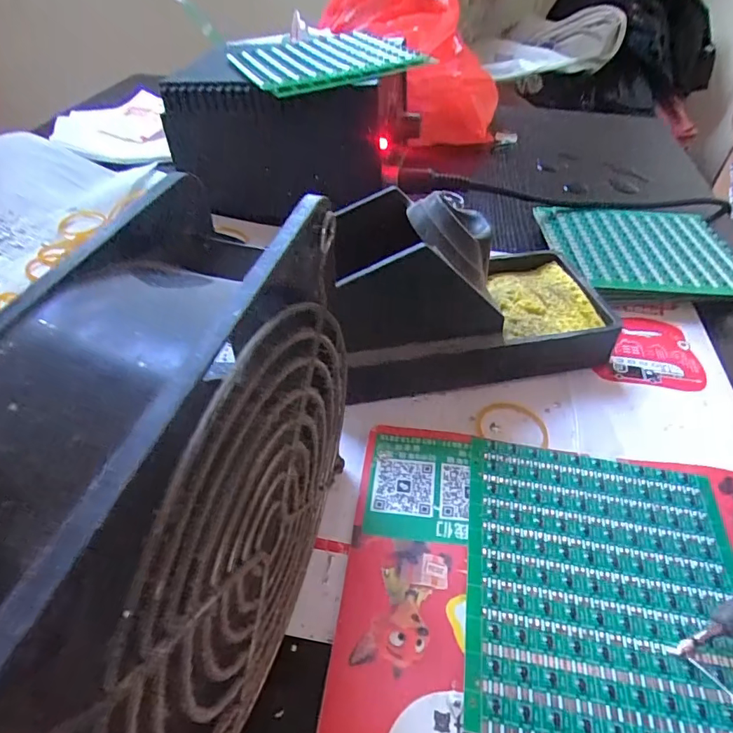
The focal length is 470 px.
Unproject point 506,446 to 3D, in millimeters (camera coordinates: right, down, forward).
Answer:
(58, 33, 196)

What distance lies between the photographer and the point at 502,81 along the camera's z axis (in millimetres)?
1031

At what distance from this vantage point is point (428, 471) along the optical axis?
7.53 inches

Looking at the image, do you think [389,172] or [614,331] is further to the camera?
[389,172]

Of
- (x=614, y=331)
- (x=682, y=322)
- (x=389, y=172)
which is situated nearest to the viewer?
(x=614, y=331)

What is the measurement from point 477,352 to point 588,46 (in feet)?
3.989

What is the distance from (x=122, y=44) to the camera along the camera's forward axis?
0.515 meters

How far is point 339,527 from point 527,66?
116.9 centimetres

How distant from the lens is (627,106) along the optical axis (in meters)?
1.210

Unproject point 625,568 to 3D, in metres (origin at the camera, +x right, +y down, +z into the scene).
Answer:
(0.091, 0.071, 0.166)

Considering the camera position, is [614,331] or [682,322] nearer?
[614,331]

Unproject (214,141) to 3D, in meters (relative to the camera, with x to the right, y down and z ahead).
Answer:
(-0.094, -0.139, 0.292)

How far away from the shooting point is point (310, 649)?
15.1cm

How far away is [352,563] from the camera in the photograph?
16.8 centimetres

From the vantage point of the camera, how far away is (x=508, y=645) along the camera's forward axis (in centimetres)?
14.7

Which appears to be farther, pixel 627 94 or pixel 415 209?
pixel 627 94

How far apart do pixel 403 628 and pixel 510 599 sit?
0.037 m

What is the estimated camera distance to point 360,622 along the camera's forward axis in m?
0.154

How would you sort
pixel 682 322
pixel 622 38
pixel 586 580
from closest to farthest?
1. pixel 586 580
2. pixel 682 322
3. pixel 622 38

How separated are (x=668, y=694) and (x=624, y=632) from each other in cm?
1.8

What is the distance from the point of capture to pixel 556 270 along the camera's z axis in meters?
0.261

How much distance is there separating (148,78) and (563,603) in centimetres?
66.0

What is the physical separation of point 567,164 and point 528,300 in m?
0.237
